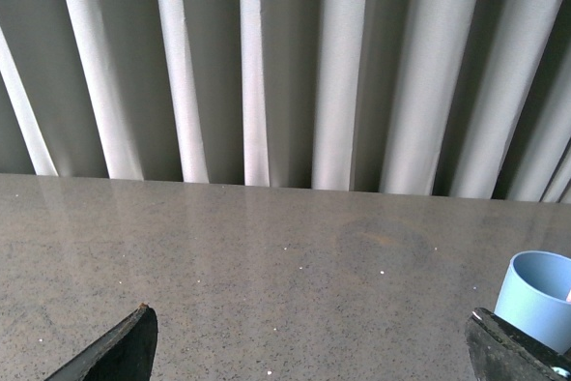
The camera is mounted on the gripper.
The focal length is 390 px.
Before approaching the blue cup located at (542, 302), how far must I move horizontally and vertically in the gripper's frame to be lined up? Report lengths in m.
To line the gripper up with the blue cup located at (542, 302) in its own frame, it should move 0.224 m to the right and 0.143 m down.
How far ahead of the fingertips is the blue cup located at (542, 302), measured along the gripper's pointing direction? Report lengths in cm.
The blue cup located at (542, 302) is 17.9 cm ahead.
